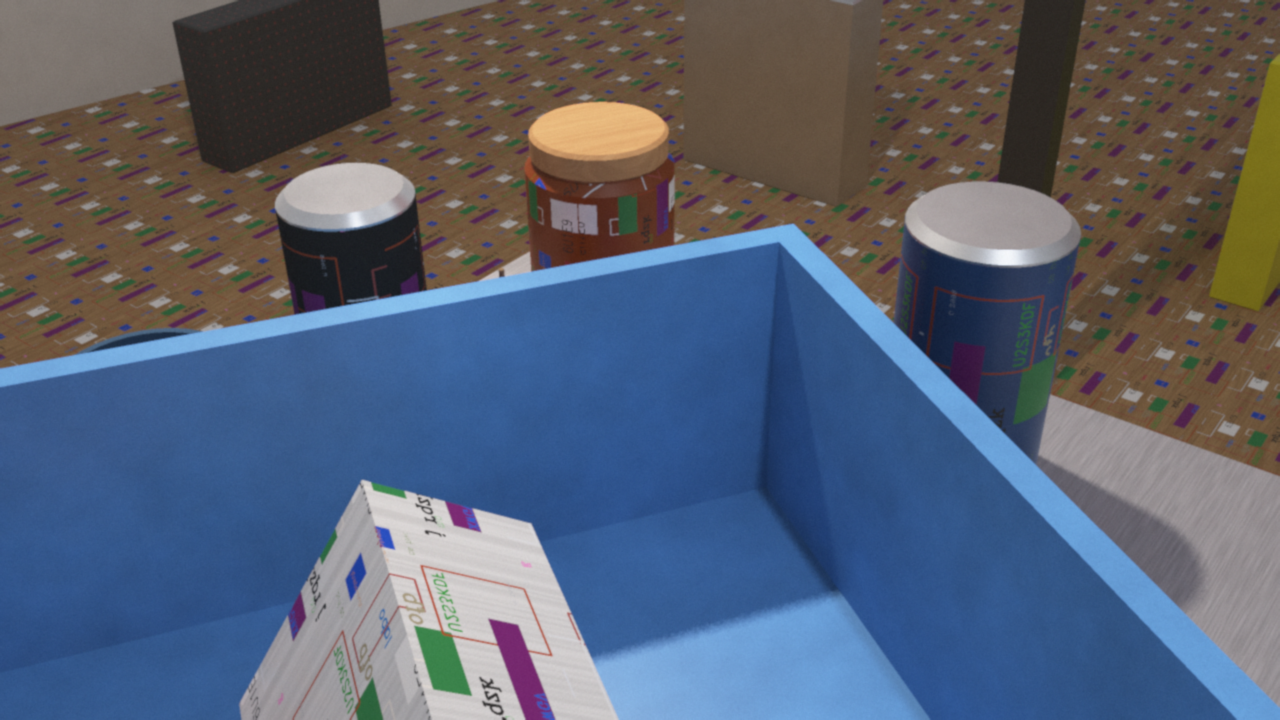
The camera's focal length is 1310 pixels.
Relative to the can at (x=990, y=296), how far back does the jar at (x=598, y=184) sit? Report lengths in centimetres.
14.2 cm
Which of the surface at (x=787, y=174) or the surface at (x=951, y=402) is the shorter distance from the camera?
The surface at (x=951, y=402)
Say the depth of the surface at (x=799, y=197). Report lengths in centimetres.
281.7 cm
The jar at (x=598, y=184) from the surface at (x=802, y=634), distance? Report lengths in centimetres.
24.9 cm
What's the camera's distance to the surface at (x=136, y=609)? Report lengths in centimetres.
47.6 cm
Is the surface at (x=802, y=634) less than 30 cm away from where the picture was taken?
No
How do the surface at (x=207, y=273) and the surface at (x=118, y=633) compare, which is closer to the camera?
The surface at (x=118, y=633)
